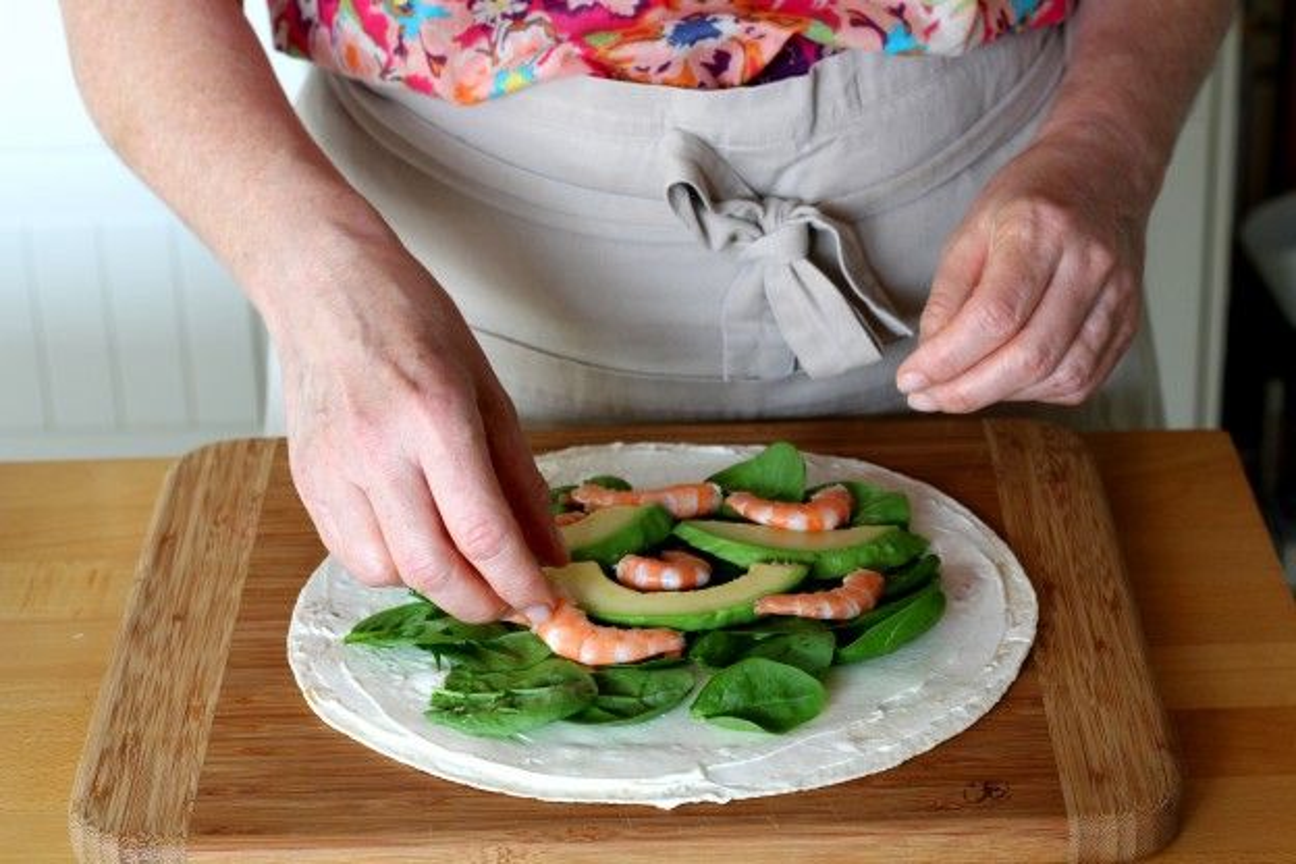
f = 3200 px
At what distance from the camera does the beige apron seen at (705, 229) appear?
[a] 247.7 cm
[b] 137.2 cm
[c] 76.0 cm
[b] 137.2 cm
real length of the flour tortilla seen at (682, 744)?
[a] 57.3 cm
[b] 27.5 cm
[b] 27.5 cm
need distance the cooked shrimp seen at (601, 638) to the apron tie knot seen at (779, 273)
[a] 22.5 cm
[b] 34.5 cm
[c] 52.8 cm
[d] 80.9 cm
[a] 22.5 cm
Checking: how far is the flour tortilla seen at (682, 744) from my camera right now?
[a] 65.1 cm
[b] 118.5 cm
[b] 118.5 cm
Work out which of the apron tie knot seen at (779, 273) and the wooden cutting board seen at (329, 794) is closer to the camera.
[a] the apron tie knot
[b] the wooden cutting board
[b] the wooden cutting board
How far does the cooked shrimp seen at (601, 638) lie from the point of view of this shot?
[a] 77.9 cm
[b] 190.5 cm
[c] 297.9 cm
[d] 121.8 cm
[d] 121.8 cm
